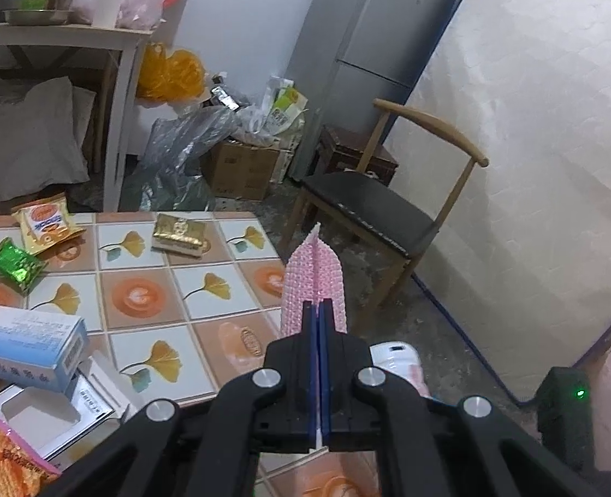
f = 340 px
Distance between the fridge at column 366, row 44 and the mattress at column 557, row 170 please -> 1081mm
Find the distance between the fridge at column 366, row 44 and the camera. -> 1438mm
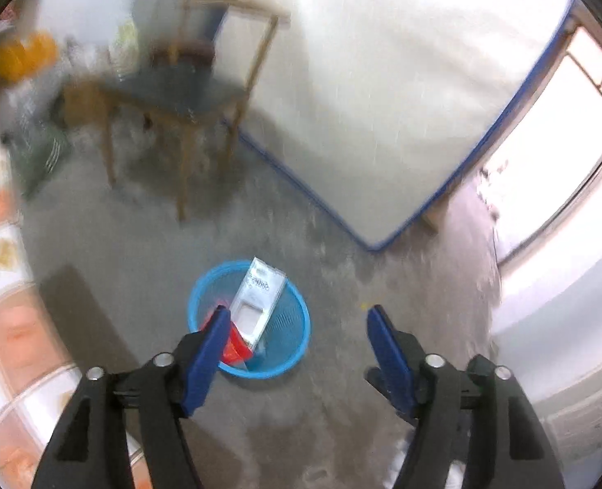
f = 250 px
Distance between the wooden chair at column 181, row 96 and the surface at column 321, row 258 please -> 736mm
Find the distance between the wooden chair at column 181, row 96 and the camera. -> 531mm
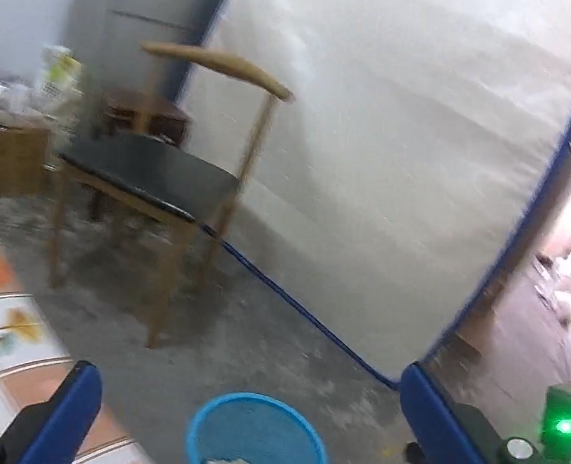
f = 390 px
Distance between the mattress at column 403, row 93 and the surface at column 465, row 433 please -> 1202mm
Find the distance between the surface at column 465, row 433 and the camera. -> 73mm
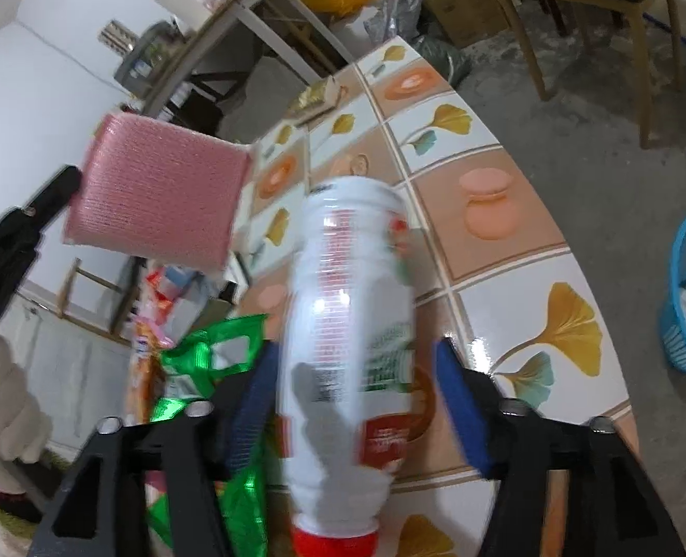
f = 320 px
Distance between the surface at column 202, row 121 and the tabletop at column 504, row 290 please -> 2042mm
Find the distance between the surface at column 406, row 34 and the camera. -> 899mm
